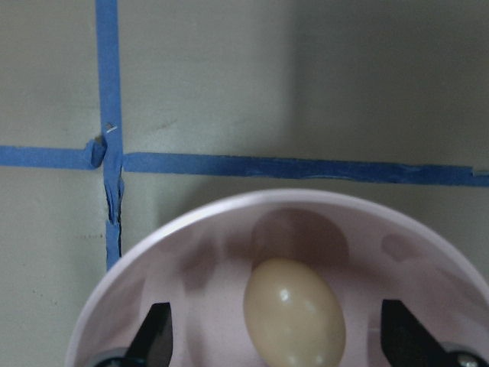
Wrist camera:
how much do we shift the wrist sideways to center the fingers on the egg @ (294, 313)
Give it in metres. right by 0.008 m
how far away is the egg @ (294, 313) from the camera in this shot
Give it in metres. 0.148 m
